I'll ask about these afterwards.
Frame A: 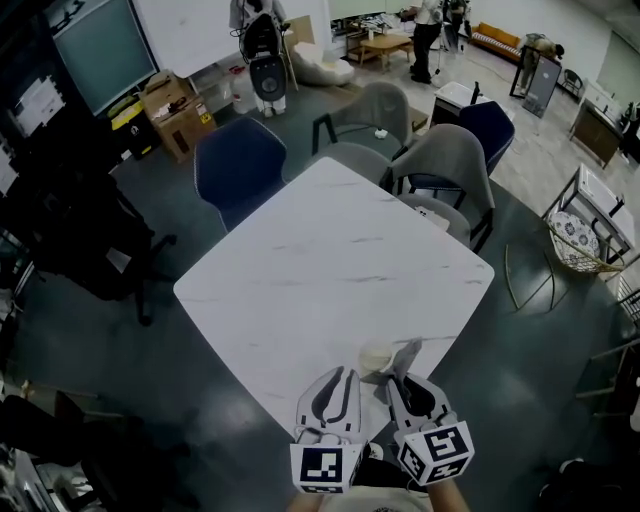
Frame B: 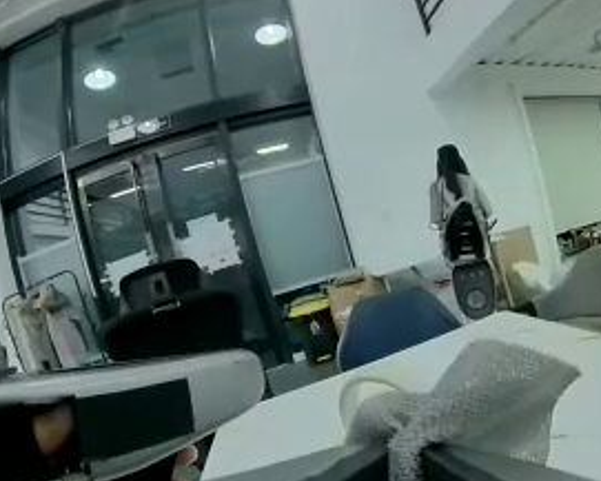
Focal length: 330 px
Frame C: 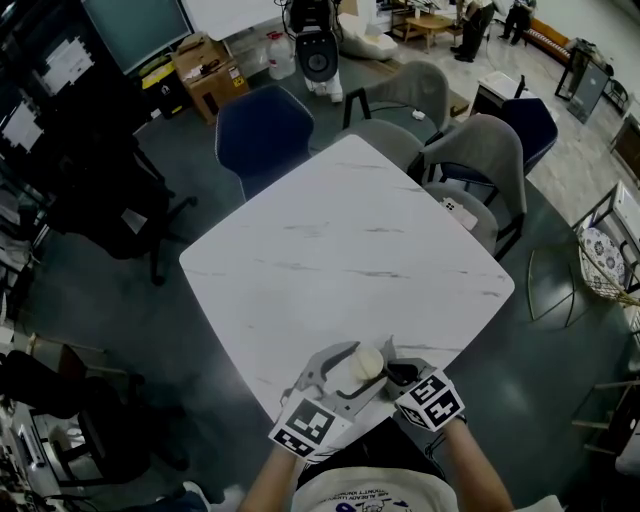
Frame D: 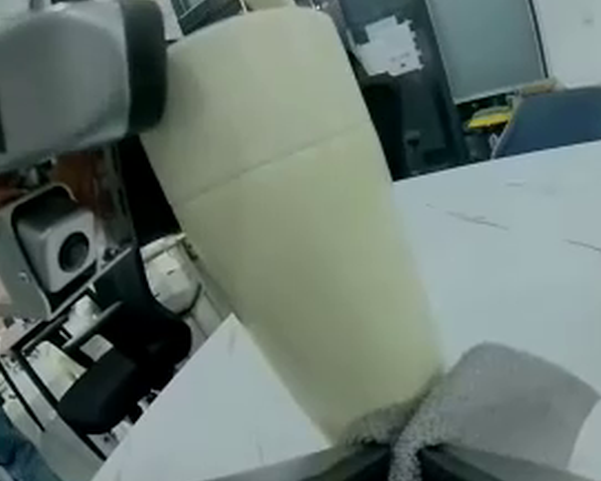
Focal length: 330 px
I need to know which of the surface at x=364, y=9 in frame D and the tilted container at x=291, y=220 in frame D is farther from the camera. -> the surface at x=364, y=9 in frame D
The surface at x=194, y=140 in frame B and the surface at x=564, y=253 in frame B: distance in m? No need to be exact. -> 4.3 m
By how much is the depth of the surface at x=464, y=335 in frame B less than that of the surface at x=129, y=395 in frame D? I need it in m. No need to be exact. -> 0.4 m
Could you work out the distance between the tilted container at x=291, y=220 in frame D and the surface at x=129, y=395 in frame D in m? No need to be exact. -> 1.3 m
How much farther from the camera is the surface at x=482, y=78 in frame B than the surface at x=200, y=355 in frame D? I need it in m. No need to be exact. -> 2.8 m
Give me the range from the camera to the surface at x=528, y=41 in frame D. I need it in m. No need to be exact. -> 2.2 m
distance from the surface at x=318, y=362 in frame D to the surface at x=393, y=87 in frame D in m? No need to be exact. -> 1.2 m
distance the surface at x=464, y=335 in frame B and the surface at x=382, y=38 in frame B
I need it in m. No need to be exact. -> 3.4 m
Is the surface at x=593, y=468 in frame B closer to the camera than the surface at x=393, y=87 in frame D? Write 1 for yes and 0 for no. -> 1
